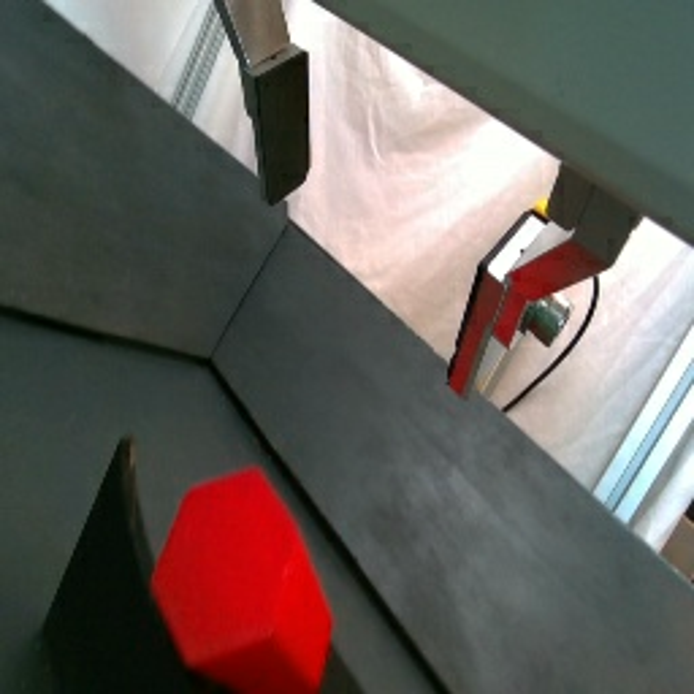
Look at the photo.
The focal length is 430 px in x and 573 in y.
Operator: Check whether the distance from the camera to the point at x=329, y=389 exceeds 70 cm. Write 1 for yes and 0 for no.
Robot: 0
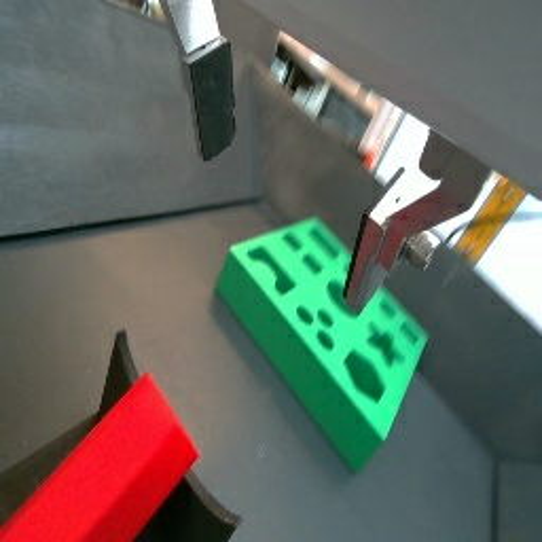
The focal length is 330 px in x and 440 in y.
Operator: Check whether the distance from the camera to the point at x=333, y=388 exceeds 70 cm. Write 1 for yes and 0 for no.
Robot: 0
